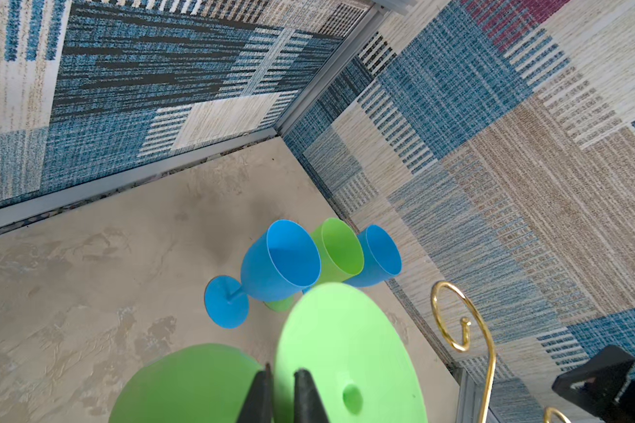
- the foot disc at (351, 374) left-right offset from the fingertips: right by 2.6 cm
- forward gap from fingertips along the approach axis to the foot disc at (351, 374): 1.8 cm
